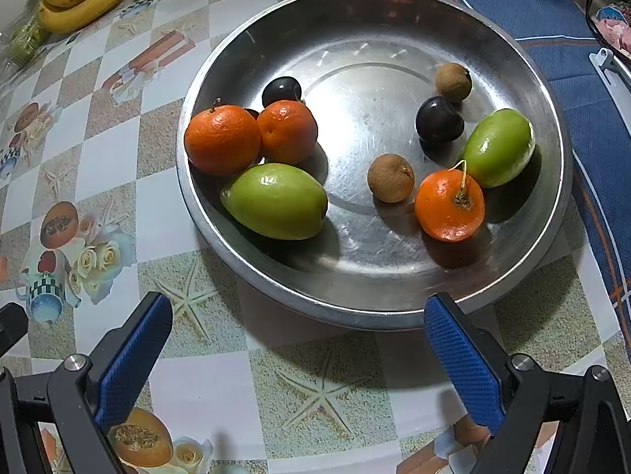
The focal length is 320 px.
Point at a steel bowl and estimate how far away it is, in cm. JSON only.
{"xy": [362, 50], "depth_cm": 21.5}
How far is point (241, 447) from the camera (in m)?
0.13
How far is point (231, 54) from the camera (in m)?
0.20
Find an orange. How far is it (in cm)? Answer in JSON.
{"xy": [220, 137], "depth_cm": 15.1}
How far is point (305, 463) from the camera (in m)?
0.12
